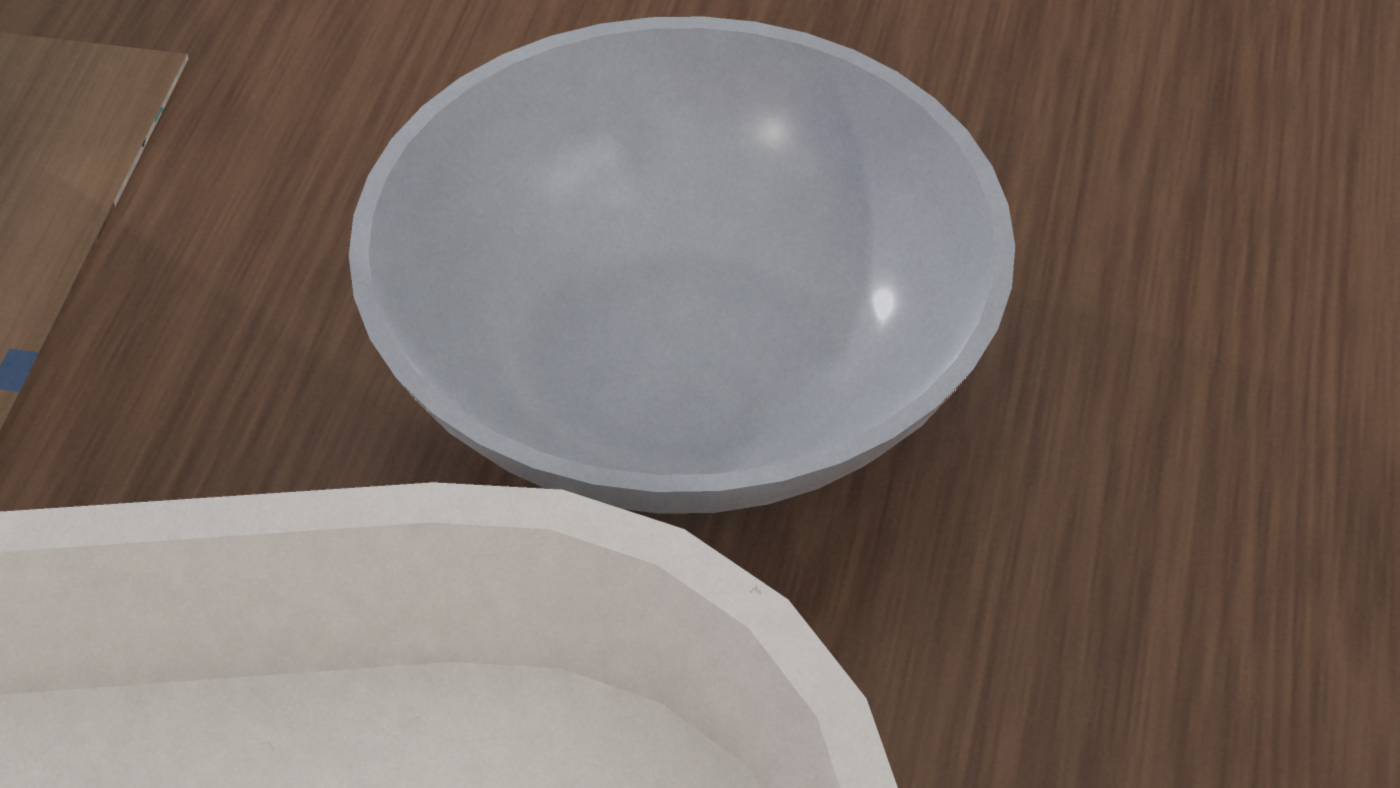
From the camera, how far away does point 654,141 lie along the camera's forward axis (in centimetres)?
36.4

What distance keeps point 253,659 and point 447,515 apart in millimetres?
42

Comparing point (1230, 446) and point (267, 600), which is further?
point (1230, 446)

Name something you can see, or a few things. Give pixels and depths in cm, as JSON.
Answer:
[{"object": "bowl", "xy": [682, 261], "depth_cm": 35.9}]

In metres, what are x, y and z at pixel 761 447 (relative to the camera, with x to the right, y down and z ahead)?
(0.010, 0.008, 0.333)

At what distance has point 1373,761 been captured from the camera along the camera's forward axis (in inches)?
11.85

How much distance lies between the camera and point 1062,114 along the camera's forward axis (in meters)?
0.389

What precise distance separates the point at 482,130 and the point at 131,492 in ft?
0.268

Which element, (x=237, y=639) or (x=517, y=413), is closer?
(x=237, y=639)

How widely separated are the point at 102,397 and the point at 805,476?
0.122m

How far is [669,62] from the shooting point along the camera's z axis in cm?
36.0

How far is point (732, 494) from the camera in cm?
29.6

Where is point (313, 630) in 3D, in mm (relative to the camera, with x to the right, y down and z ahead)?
(-54, 33, 298)

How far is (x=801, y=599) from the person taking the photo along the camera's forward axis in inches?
12.56

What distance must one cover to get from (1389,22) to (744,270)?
14.2 cm

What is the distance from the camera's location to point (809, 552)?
0.325 m

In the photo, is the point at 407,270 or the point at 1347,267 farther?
the point at 1347,267

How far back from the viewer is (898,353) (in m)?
0.338
